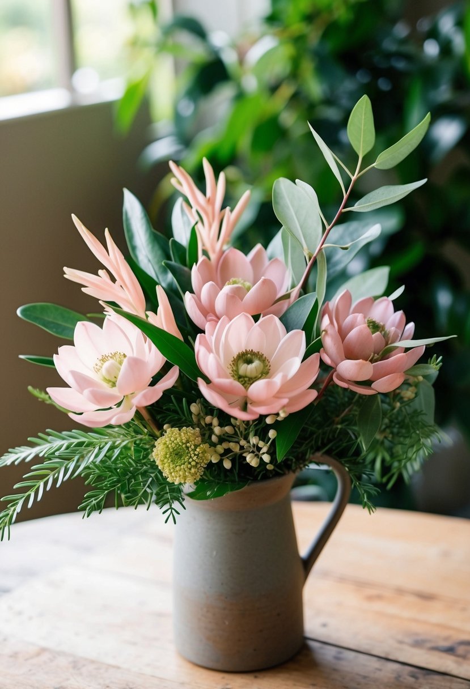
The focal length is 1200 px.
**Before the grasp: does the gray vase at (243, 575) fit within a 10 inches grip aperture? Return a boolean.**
true

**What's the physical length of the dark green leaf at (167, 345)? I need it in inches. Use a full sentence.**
The longest visible dimension of the dark green leaf at (167, 345) is 4.0 inches.

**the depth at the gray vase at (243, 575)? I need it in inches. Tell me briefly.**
The gray vase at (243, 575) sits 46.2 inches from the camera.

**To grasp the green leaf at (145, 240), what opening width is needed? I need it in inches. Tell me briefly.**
Width-wise, the green leaf at (145, 240) comes in at 1.4 inches.

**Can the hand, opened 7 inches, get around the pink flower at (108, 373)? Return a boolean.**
true

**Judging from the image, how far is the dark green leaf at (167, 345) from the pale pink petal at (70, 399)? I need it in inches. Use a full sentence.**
The estimated distance from the pale pink petal at (70, 399) to the dark green leaf at (167, 345) is 3.9 inches.

